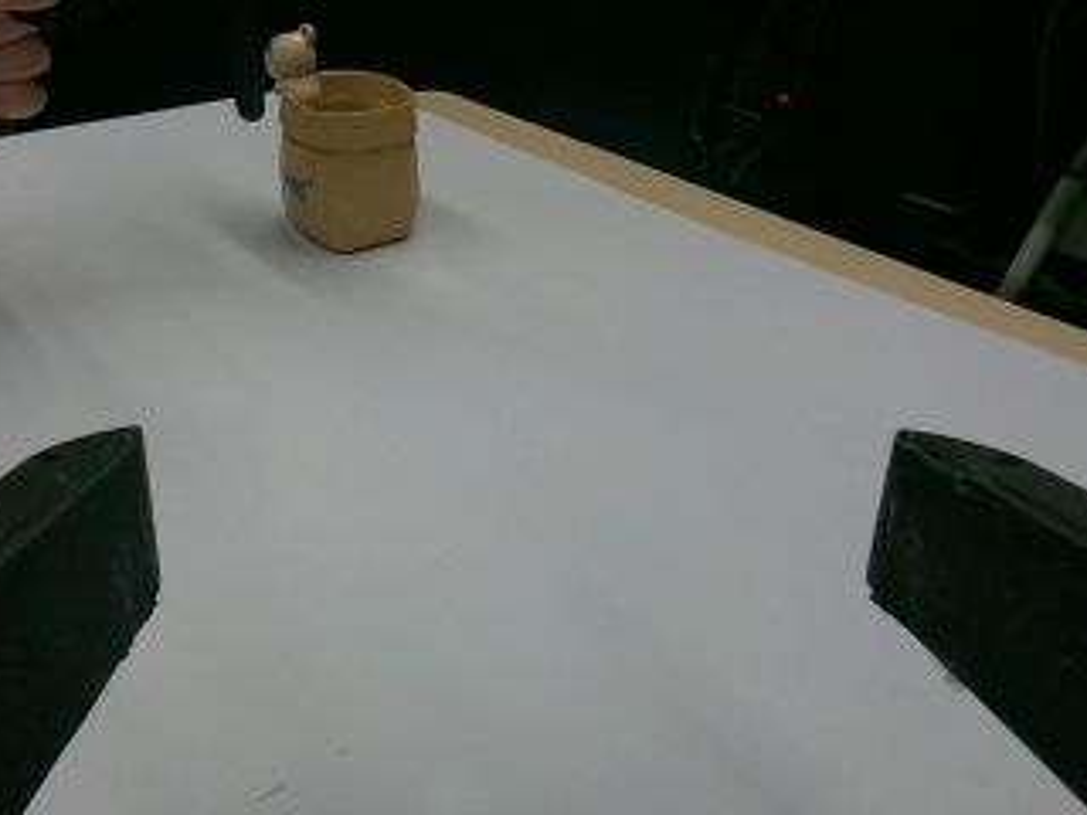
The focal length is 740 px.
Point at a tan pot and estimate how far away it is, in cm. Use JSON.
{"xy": [348, 161], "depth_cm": 37.6}
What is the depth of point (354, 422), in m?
0.292
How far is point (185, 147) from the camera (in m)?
0.530
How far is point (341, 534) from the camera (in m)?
0.246
